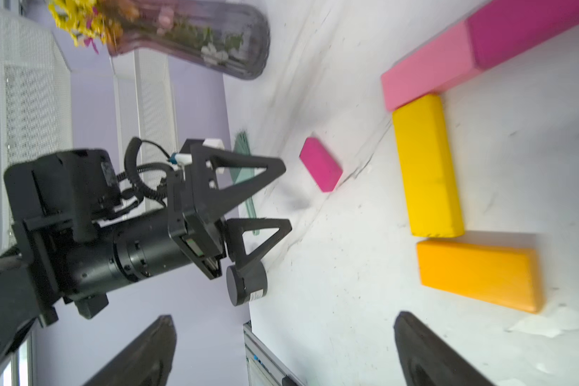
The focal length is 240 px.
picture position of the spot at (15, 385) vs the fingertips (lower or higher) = lower
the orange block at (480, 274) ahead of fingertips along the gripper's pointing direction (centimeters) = 4
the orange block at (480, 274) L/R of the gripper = right
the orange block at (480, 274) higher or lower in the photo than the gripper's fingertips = higher
